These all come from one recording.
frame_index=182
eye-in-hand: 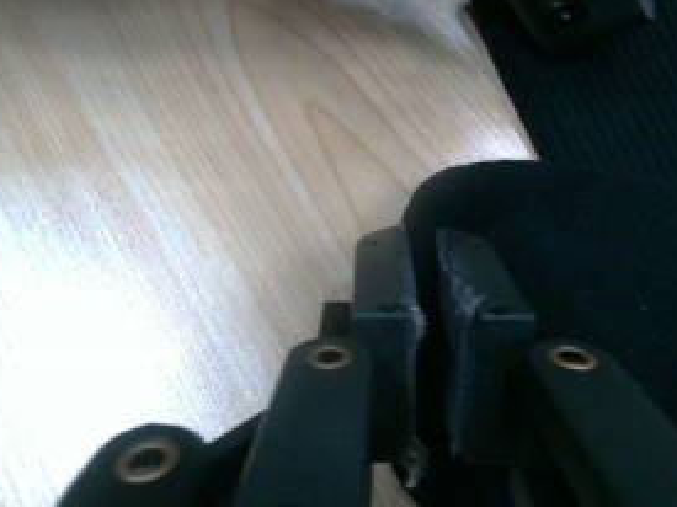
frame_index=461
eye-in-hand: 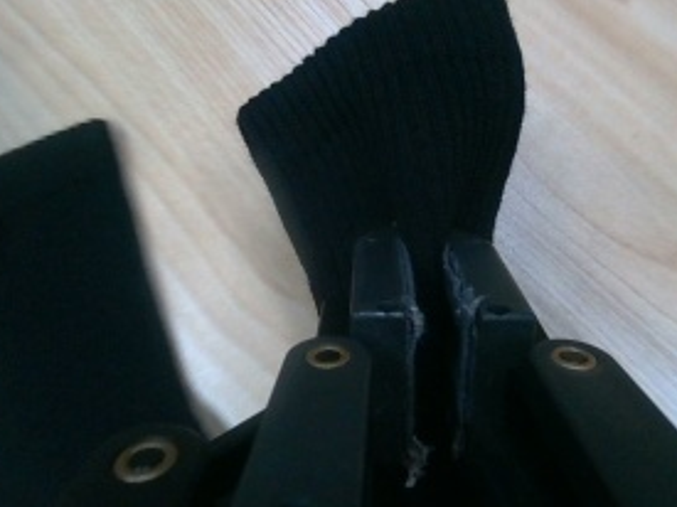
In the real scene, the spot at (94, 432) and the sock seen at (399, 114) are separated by 115 millimeters, point to point.
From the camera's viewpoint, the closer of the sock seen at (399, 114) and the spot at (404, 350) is the spot at (404, 350).
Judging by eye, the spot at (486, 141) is 114 millimeters from the camera.
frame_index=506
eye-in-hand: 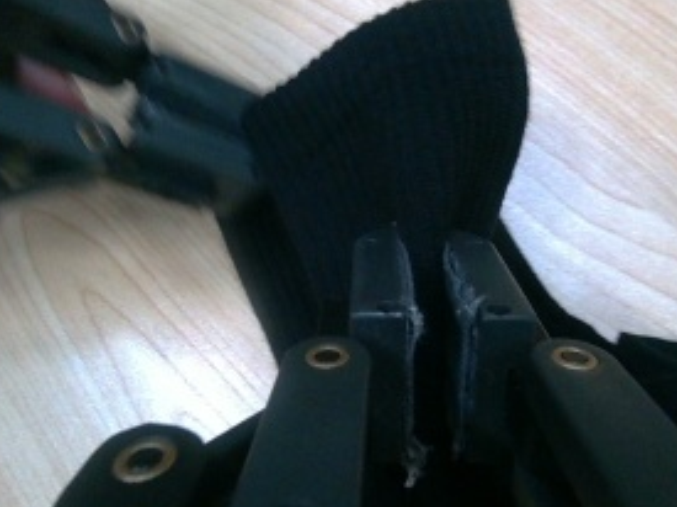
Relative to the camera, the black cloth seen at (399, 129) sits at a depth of 108 millimeters.
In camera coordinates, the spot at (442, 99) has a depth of 109 millimeters.
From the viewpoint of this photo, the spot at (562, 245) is 144 millimeters away.
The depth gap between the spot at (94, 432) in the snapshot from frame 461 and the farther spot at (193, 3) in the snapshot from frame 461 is 44 millimeters.
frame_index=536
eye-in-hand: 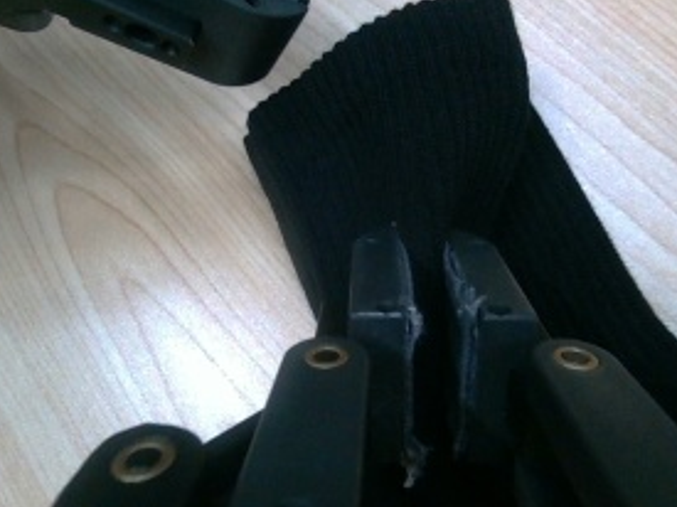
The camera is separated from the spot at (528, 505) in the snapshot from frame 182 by 68 millimeters.
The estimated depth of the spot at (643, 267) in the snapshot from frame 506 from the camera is 138 millimeters.
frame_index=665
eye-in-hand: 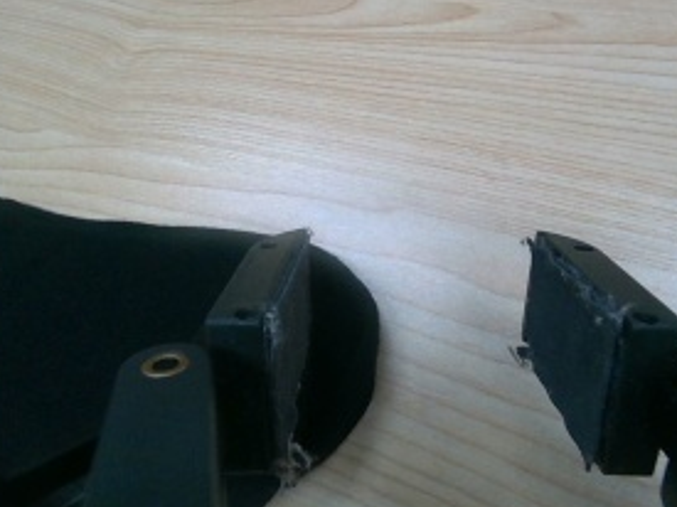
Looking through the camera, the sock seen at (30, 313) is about 182 millimeters away.
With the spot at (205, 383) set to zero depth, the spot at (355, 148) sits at 119 millimeters.
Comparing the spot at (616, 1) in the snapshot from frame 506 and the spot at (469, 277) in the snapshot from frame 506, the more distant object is the spot at (616, 1) in the snapshot from frame 506.
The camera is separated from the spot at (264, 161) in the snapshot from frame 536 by 133 millimeters.
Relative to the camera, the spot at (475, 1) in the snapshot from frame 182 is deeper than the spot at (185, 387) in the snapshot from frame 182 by 34 millimeters.
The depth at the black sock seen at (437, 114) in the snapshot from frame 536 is 115 millimeters.
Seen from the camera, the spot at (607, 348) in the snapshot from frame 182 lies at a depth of 92 millimeters.
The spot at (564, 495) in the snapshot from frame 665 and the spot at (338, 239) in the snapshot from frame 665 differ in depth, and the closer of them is the spot at (564, 495) in the snapshot from frame 665.
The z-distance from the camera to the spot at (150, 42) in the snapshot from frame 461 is 187 millimeters.
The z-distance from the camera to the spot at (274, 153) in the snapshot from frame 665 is 194 millimeters.
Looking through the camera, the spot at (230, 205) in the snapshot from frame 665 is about 188 millimeters away.
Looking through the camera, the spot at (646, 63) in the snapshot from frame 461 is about 172 millimeters away.
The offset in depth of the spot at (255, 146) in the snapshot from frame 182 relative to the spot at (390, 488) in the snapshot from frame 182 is 44 millimeters.
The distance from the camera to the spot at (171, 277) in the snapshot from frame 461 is 162 millimeters.
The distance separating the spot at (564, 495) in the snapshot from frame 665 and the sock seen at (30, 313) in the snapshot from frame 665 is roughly 171 millimeters.
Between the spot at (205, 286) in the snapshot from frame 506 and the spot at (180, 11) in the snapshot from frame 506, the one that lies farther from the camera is the spot at (180, 11) in the snapshot from frame 506.
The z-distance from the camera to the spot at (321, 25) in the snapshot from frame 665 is 221 millimeters.
